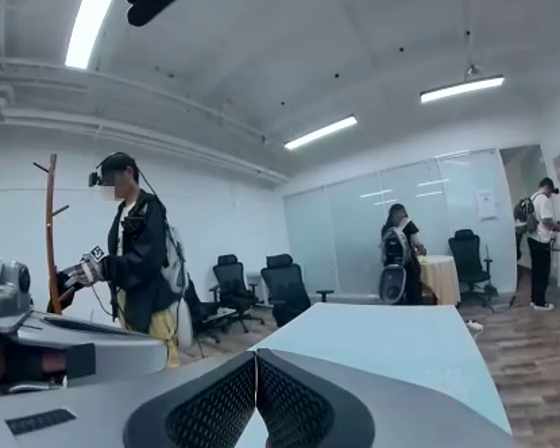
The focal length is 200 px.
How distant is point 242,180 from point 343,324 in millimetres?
3164

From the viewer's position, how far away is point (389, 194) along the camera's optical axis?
3131 mm

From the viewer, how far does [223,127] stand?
9.698ft

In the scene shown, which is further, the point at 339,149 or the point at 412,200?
the point at 339,149

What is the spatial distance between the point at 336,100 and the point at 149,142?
2784 millimetres

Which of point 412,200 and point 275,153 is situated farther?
point 275,153

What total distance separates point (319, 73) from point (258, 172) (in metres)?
1.785

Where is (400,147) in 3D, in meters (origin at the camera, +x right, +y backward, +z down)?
(1.960, -3.055, -1.272)

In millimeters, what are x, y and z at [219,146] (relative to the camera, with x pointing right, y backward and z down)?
(-933, -3048, -1234)

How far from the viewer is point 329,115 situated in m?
3.351

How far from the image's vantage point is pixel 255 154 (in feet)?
11.918

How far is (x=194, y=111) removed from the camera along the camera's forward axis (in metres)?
2.384

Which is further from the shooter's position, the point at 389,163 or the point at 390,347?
the point at 389,163

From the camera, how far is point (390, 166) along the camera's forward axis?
312.0 cm

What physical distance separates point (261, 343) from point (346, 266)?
2.983 meters

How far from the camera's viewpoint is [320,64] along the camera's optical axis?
235.0 centimetres

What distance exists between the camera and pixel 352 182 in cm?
346.2

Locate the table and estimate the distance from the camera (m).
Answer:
(386, 335), 0.654 m
